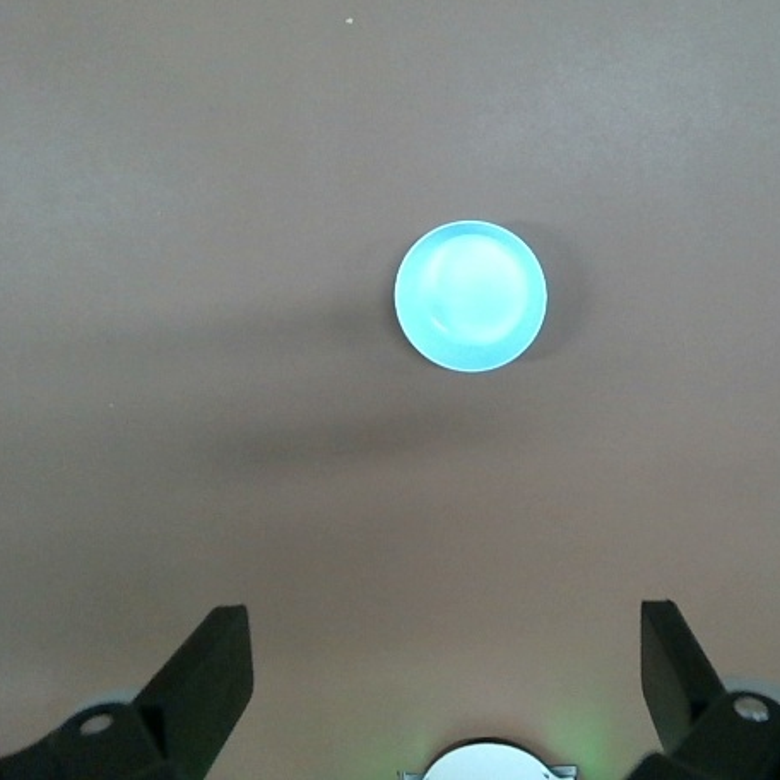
From the fingertips, the distance to the blue bowl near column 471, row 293 comes to 43 cm.
